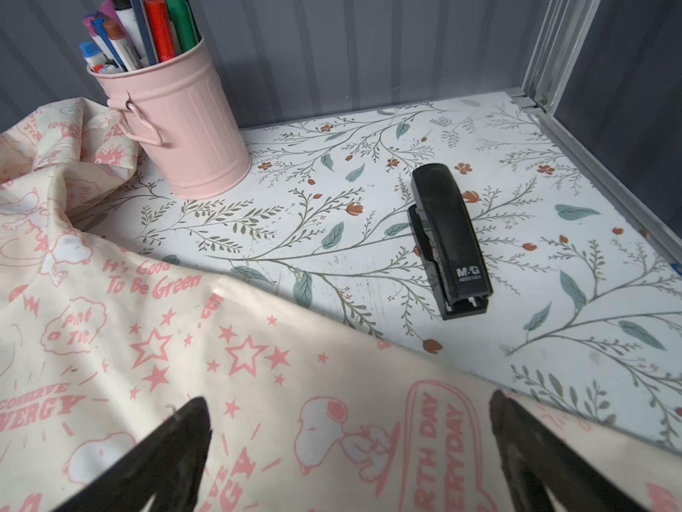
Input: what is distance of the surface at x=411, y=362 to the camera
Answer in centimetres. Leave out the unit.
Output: 17.1
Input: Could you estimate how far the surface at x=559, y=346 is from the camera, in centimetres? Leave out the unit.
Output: 17.1
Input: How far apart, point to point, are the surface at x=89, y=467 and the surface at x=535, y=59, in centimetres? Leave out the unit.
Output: 53.6
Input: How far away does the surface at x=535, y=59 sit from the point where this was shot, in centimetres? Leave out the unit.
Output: 34.2
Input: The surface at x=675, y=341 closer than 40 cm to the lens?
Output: Yes
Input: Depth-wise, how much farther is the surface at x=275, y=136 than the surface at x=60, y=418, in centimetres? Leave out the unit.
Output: 19.7
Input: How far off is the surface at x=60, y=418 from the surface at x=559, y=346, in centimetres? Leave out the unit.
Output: 30.1
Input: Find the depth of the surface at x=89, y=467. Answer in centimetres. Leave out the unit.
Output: 16.2
